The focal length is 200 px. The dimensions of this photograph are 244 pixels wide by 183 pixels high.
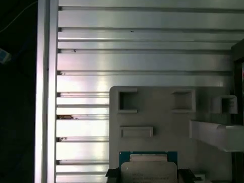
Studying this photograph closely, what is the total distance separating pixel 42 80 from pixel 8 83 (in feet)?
3.205

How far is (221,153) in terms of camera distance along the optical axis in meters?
0.338

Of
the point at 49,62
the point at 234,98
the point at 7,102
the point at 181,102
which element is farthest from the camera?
the point at 7,102

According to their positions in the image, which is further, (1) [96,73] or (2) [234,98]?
(1) [96,73]

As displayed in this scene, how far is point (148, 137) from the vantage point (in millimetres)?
342

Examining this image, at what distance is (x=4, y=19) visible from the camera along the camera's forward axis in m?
1.242

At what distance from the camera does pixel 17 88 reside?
119.4 centimetres

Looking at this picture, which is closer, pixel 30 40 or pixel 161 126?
pixel 161 126

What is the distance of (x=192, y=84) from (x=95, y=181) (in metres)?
0.246

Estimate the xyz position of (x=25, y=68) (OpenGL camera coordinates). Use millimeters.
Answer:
(-561, 130, -1204)

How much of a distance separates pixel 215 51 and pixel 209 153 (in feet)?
0.615

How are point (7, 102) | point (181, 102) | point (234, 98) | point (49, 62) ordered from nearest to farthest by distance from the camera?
point (234, 98), point (181, 102), point (49, 62), point (7, 102)

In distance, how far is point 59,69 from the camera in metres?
0.369

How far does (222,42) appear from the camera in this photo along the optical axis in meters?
0.364

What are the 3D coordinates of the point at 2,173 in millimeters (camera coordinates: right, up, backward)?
(-680, -469, -1158)

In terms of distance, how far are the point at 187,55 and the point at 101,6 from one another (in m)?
0.183

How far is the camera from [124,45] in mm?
369

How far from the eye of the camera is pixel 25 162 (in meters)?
1.151

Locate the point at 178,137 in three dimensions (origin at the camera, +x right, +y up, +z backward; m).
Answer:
(0.100, -0.082, -0.342)

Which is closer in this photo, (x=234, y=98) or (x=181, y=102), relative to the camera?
(x=234, y=98)

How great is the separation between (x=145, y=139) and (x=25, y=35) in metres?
1.147

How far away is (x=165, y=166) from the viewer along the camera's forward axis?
14.0 cm

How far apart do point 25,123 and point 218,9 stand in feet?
3.741
